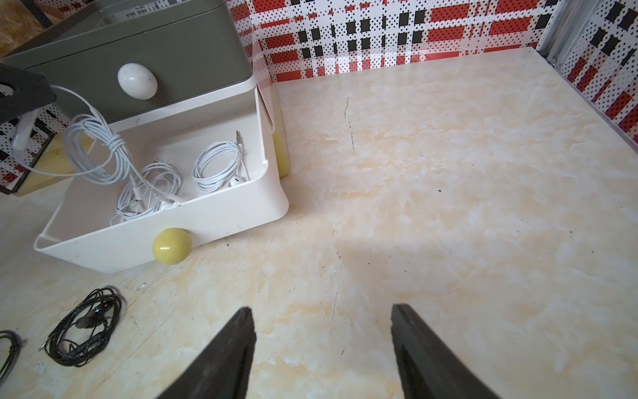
Which way in the onboard image, up or down, gets the tool pointing at the grey drawer at (193, 52)?
Answer:
up
How should the TCP move vertically in its camera image, up or down, to point straight at the white knob at (137, 80)?
Answer:
up
Which is nearer the fingertip pads, the open white drawer at (103, 248) or the yellow knob at (171, 246)?
Answer:
the yellow knob
How far is the white knob at (137, 80) laterally from where the fingertips are? Say it as you would aloud.
Answer:
left seventeen centimetres
The grey drawer at (193, 52), left of the hand or right of it?
Answer:
left
